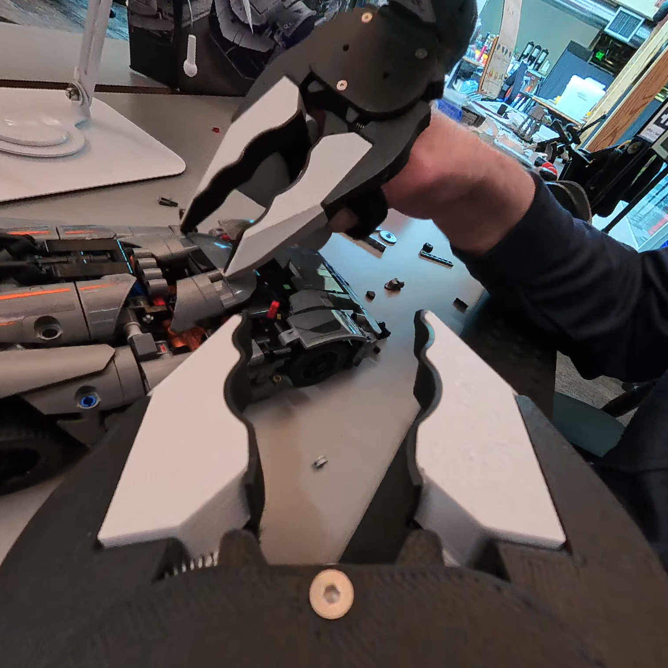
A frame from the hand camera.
(1) Compared with the tiny grey pin @ 320,461, is the spot at pixel 316,561 closer to the camera?
Solution: yes
(2) The spot at pixel 82,278 and the spot at pixel 411,104: which of them is farther from the lens?
Solution: spot at pixel 411,104
(3) From where this photo was taken, how far away is the spot at pixel 284,220, in cm? No need to be exact. Leave out the unit.
Solution: 19
(4) What's the distance to the spot at pixel 369,41 from the camera position, in cm? No need to be exact. Leave out the unit.
Solution: 19
(5) Estimate depth: the spot at pixel 557,441. Use cm. No need to be exact. Leave out the unit.
Solution: 8
